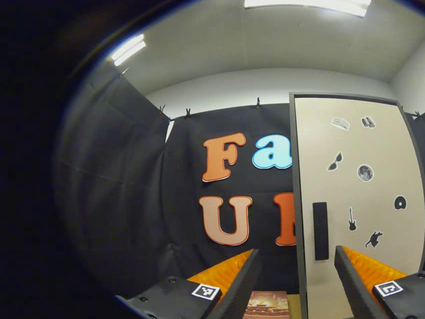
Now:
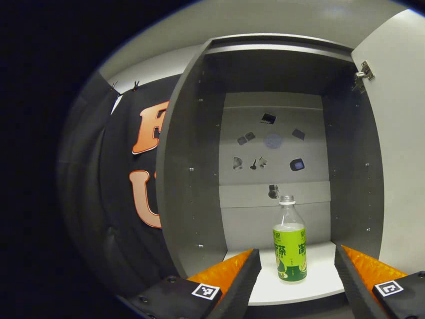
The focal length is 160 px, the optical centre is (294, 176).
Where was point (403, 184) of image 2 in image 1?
[421, 203]
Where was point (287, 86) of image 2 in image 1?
hidden
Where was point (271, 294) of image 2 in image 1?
hidden
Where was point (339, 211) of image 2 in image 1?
hidden
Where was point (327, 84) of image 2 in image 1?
hidden
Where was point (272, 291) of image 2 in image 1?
hidden
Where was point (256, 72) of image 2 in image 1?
hidden
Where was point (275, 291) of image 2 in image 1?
hidden
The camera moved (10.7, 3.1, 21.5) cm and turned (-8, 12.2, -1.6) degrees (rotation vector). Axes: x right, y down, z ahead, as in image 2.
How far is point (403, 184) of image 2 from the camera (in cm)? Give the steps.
In image 1: (421, 203)
Lens distortion: too large to triangulate
Depth by eye ≈ 21.2 cm
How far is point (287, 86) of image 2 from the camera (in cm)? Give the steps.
In image 1: hidden, so can't triangulate
Depth by eye ≈ 48.7 cm
